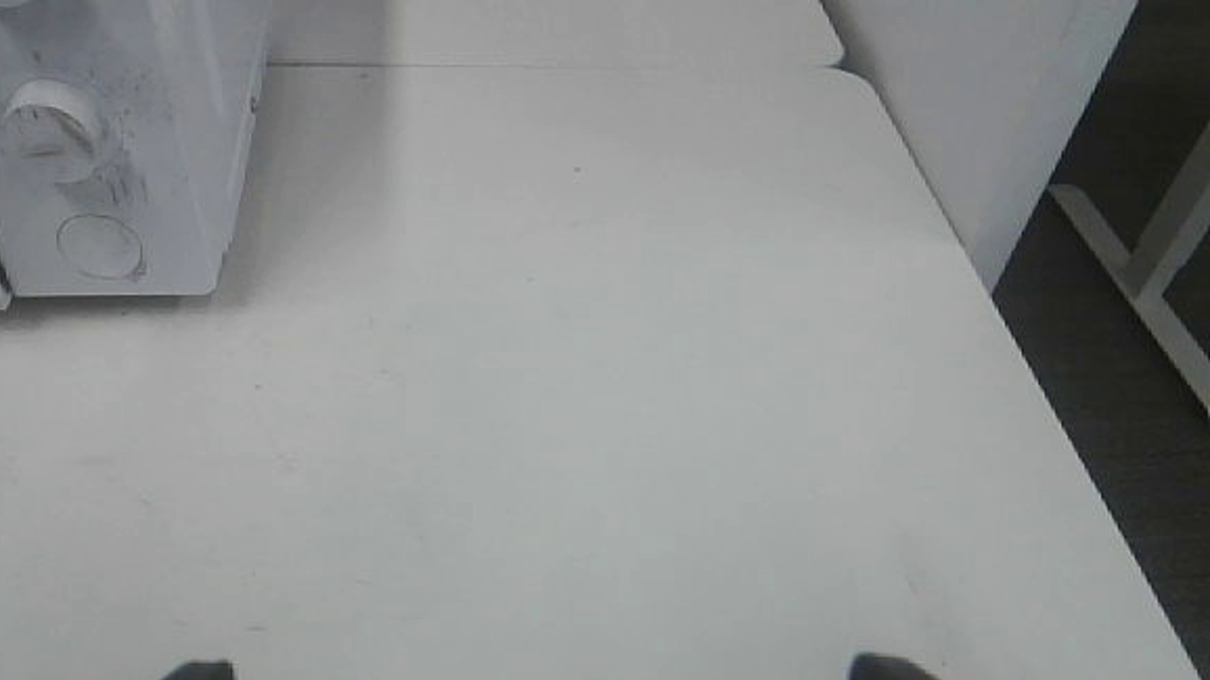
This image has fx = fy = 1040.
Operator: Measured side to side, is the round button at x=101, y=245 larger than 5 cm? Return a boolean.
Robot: false
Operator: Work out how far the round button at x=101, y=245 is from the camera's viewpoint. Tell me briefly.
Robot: 47.5 cm.
